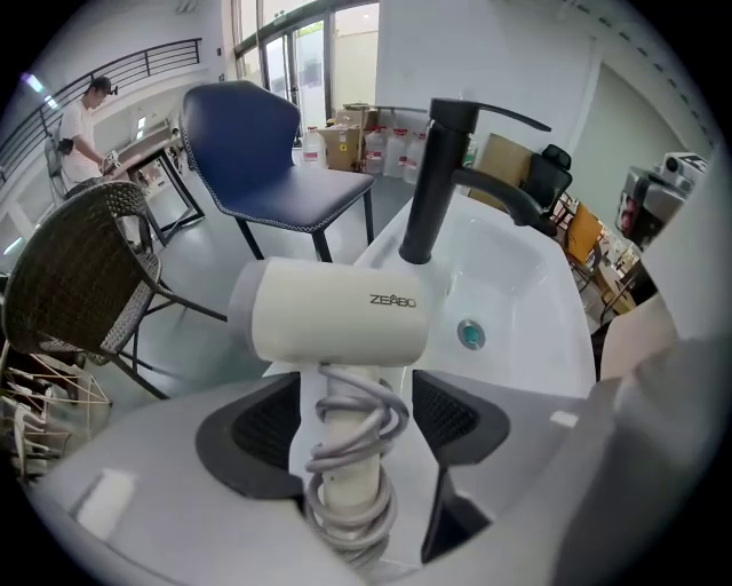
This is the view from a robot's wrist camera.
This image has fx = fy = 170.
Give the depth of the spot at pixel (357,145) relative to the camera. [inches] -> 66 inches
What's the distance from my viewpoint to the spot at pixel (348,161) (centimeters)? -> 170 centimeters
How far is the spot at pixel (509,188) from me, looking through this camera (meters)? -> 0.11 meters
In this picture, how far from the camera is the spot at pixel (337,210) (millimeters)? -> 404 millimeters
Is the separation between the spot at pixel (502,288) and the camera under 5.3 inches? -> no
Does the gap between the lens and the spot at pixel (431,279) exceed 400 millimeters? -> no
